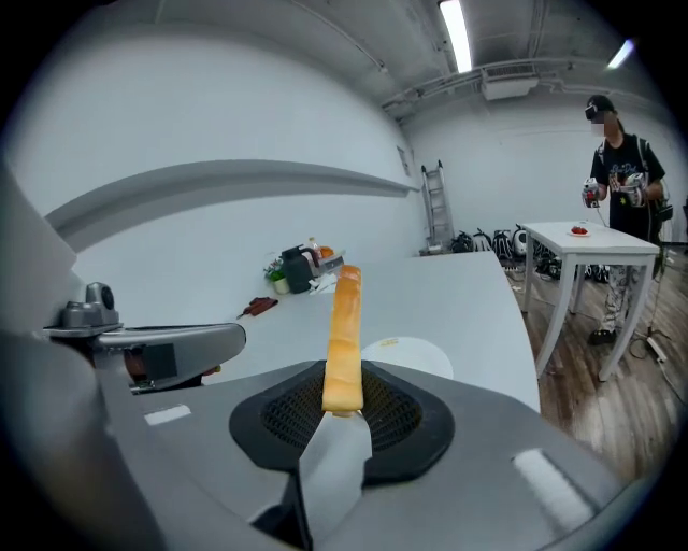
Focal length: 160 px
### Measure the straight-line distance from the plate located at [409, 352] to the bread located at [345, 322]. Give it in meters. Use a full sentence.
The vector from the plate located at [409, 352] to the bread located at [345, 322] has a length of 0.183 m.

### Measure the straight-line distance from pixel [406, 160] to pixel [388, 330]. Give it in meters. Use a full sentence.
The vector from pixel [406, 160] to pixel [388, 330] has a length of 3.028 m.

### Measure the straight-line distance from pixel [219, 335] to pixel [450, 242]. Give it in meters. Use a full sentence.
The vector from pixel [219, 335] to pixel [450, 242] has a length of 3.203 m.

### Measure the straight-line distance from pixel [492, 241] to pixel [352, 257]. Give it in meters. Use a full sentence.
The vector from pixel [492, 241] to pixel [352, 257] has a length of 2.621 m.

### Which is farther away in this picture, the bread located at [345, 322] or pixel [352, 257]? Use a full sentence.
When the bread located at [345, 322] and pixel [352, 257] are compared by camera distance, the farther is pixel [352, 257].

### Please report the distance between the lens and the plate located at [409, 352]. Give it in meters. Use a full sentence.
The plate located at [409, 352] has a depth from the camera of 0.236 m.

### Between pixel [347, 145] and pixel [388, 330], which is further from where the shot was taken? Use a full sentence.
Depth comparison of pixel [388, 330] and pixel [347, 145]: the farther is pixel [347, 145].

